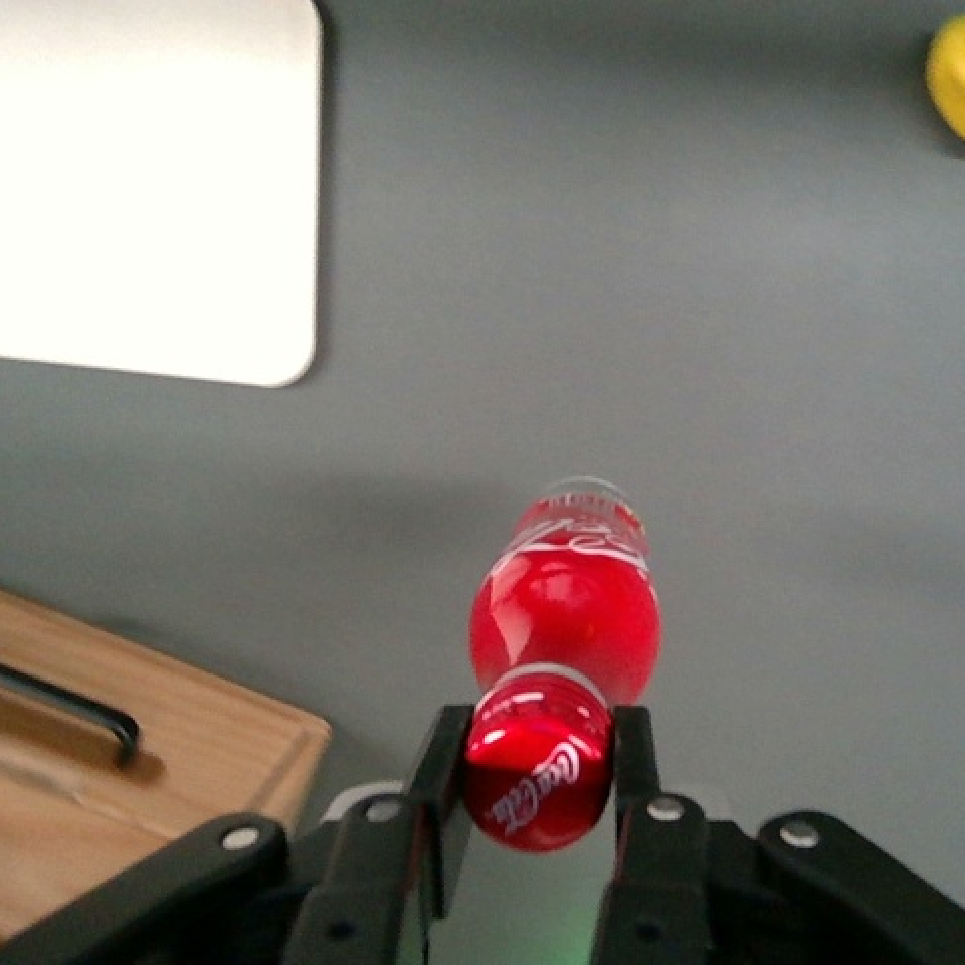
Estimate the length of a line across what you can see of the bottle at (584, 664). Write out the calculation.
Real span ≈ 4.5 cm
Edge pixels: (473, 660), (652, 668)
Apparent span = sqrt((652 - 473)^2 + (668 - 660)^2) = 179 px
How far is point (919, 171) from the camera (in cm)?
52.0
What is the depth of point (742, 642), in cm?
61.0
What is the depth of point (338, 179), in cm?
52.3
